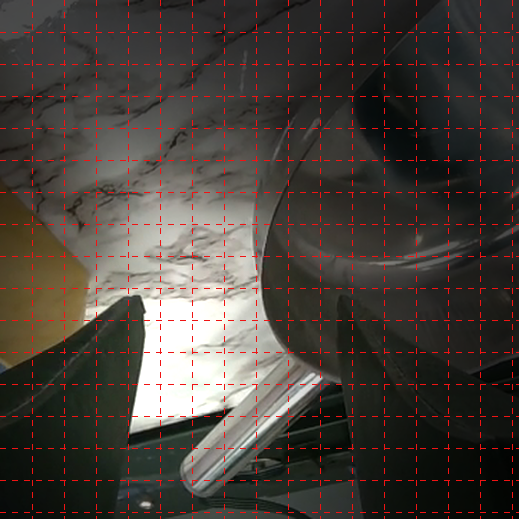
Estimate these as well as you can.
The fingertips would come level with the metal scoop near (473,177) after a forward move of 51 mm.
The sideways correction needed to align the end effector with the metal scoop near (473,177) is 75 mm to the right.
